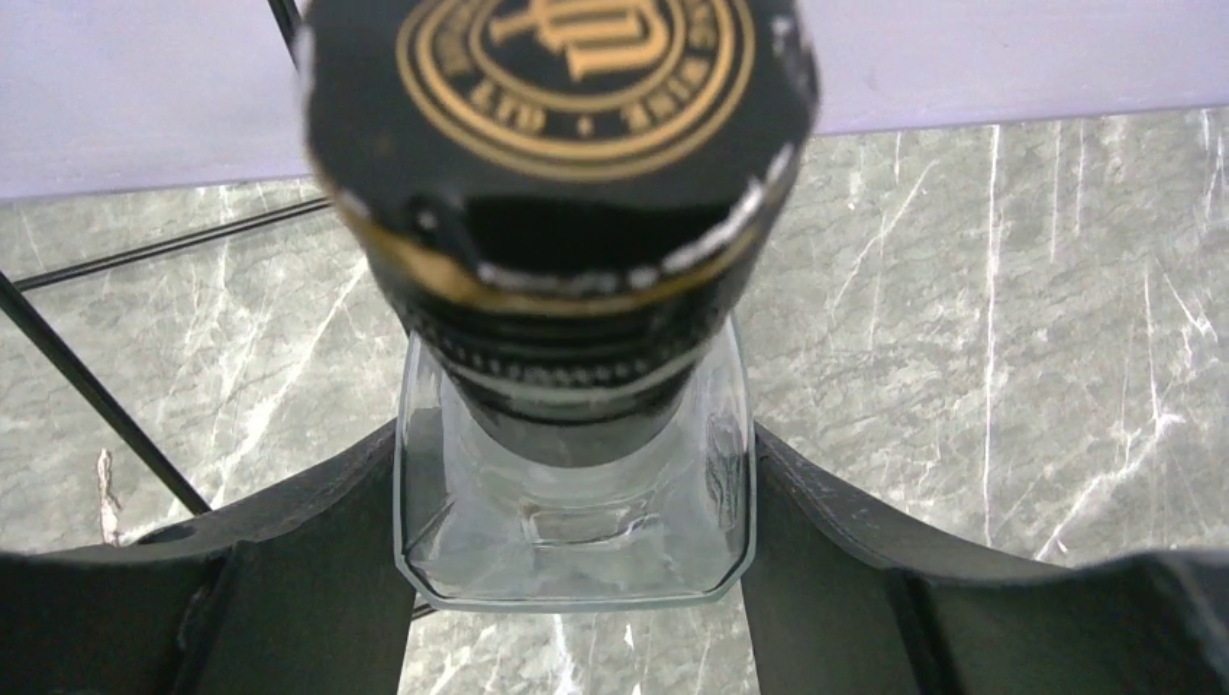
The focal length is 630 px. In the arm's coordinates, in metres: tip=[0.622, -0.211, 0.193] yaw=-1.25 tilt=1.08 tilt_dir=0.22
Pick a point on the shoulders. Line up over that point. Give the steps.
Shoulders: at (577, 510)
Where the gripper would land: (534, 445)
Error right in the image ≈ -0.004 m
Error up in the image ≈ -0.020 m
Image right, in the arm's axes = (cos(yaw), sin(yaw)) = (cos(-1.25), sin(-1.25)) = (0.315, -0.949)
Image up, in the arm's axes = (-sin(yaw), cos(yaw)) = (0.949, 0.315)
Move = error right * image right + error up * image up = -0.004 * (0.315, -0.949) + (-0.020) * (0.949, 0.315) = (-0.020, -0.003) m
New position = tip + move = (0.622, -0.211) + (-0.020, -0.003) = (0.602, -0.214) m
Distance to move = sqrt((-0.020)^2 + (-0.003)^2) = 0.02022 m
Already lined up (within 0.02 m)? 0.02022 >= 0.02, so no
